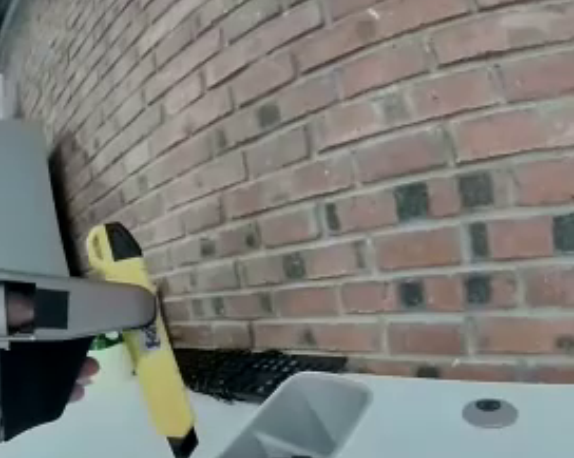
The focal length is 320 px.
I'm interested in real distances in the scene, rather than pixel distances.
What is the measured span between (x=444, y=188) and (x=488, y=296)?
137 mm

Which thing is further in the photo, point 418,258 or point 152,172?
point 152,172

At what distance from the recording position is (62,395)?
0.491 feet

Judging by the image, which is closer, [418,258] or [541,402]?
[541,402]

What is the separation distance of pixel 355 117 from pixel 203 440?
1.452 ft

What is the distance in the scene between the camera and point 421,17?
0.35 meters

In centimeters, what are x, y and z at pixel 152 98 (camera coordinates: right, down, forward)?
(-27.2, -27.7, 63.9)

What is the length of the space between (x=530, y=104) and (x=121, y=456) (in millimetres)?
620

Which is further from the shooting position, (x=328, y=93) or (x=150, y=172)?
(x=150, y=172)

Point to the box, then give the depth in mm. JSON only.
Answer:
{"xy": [302, 414], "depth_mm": 246}

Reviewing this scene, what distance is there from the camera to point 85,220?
877mm

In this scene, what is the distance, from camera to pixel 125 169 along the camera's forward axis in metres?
0.72

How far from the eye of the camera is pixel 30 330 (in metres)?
0.12

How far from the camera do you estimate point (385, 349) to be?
408 mm

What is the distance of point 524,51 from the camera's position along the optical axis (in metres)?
0.29

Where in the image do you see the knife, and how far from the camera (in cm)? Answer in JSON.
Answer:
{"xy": [142, 340], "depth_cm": 17.9}

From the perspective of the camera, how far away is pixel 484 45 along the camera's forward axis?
318 mm

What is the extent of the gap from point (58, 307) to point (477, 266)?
39.3 cm

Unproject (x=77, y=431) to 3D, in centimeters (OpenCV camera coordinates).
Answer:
(-33.0, 29.3, 37.4)
